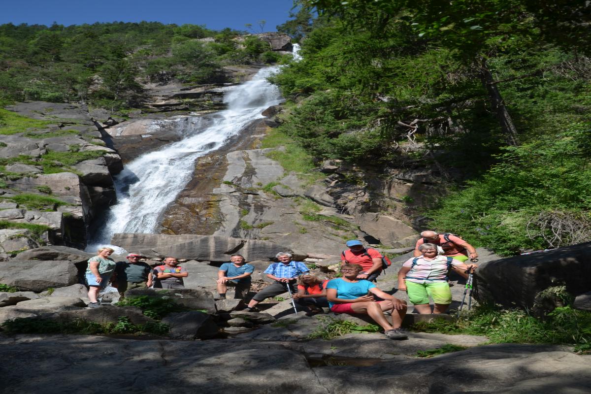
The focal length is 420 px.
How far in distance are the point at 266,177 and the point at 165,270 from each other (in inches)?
510

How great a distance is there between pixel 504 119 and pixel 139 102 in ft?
127

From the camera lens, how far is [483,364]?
354 centimetres

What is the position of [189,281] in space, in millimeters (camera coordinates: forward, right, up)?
(13695, -3426, -2726)

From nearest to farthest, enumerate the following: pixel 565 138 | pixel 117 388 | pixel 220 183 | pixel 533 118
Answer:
pixel 117 388 < pixel 565 138 < pixel 533 118 < pixel 220 183

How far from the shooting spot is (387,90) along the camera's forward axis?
1480 centimetres

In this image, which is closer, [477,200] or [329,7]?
[329,7]

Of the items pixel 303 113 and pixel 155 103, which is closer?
pixel 303 113

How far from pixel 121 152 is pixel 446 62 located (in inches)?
861

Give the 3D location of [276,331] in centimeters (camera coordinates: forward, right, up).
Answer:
(637, -29, -202)

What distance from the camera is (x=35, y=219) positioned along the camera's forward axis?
15.4 m

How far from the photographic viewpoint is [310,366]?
419cm

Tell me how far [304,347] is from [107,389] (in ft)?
8.01

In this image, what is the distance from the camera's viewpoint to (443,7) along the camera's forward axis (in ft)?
18.5

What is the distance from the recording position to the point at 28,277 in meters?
10.5

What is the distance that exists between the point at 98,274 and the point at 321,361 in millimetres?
5670

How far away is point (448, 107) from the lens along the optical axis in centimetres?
1514

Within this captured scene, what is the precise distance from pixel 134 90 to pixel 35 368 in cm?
4544

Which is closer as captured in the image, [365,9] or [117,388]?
[117,388]

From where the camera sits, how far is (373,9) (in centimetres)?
764

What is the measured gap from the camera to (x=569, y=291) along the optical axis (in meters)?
5.32

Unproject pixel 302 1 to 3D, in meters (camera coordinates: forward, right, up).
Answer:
(10.16, 0.17, 4.68)

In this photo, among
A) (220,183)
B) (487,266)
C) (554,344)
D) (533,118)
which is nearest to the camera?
(554,344)
